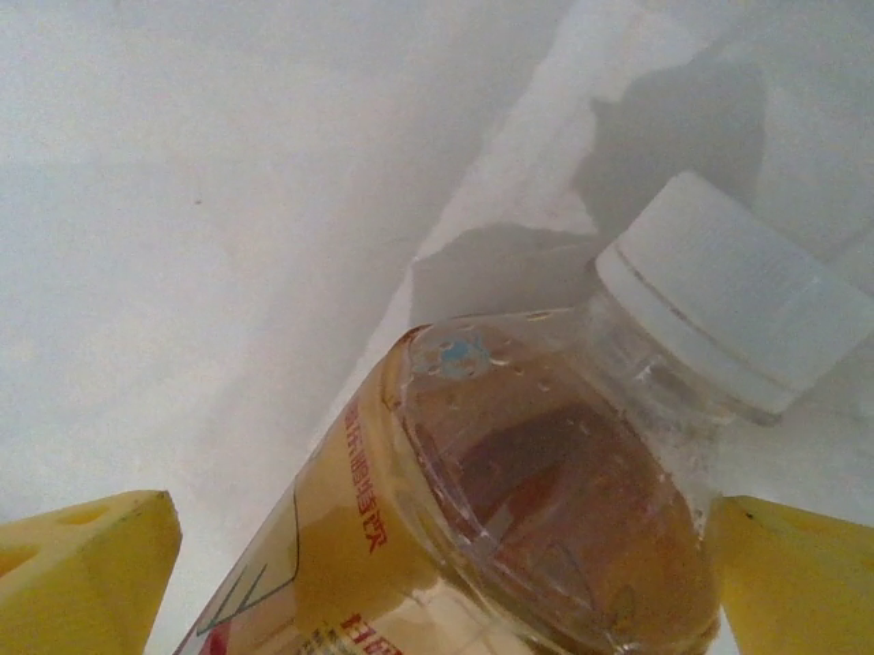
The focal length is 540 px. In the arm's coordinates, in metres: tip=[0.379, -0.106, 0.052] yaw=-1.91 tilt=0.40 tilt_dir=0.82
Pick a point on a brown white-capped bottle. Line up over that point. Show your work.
Brown white-capped bottle: pixel (519, 519)
Spot straight below the gripper: (442, 519)
Error right in the image ≈ 0.016 m
Error up in the image ≈ 0.016 m
Image right, in the arm's axes = (cos(yaw), sin(yaw)) = (cos(-1.91), sin(-1.91)) = (-0.333, -0.943)
Image up, in the arm's axes = (-sin(yaw), cos(yaw)) = (0.943, -0.333)
Move = error right * image right + error up * image up = 0.016 * (-0.333, -0.943) + 0.016 * (0.943, -0.333) = (0.010, -0.020) m
Goal = tip + move = (0.379, -0.106) + (0.010, -0.020) = (0.389, -0.126) m
Length of the move = sqrt(0.010^2 + (-0.020)^2) = 0.022 m
Lined up to begin with (within 0.02 m)? 0.022 >= 0.02, so no
